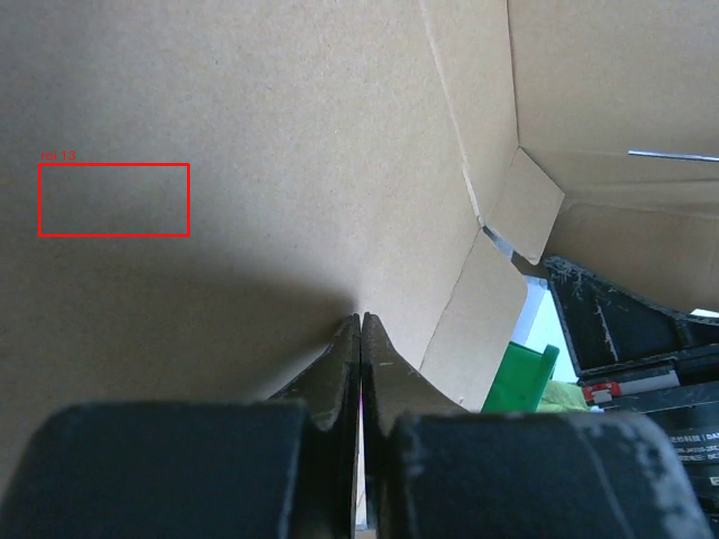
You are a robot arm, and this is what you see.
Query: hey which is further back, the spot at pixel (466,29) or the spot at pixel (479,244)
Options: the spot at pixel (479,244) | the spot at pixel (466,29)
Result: the spot at pixel (479,244)
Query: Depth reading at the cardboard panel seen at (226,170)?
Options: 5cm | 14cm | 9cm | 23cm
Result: 9cm
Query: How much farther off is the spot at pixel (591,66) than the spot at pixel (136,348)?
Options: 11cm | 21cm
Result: 11cm
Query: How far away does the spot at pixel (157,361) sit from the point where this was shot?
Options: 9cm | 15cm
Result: 9cm
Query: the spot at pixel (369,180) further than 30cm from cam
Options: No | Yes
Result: No
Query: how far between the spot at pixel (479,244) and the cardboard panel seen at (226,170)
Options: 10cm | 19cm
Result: 19cm
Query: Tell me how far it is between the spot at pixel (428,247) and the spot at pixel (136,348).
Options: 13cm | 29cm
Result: 13cm
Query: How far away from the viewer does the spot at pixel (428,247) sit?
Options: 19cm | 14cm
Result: 19cm
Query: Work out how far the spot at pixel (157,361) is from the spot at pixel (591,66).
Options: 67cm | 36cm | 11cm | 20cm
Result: 20cm
